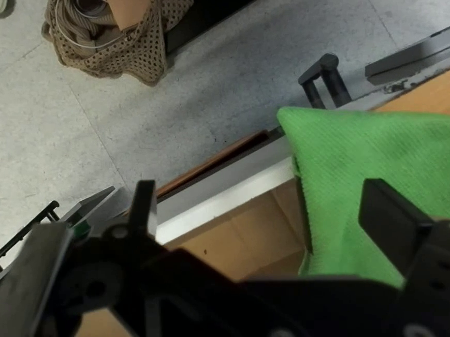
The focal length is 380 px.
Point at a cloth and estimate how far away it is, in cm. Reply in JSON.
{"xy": [134, 55], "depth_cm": 79.0}
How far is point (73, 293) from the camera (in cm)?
11.0
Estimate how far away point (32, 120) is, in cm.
90.4
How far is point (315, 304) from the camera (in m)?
0.087
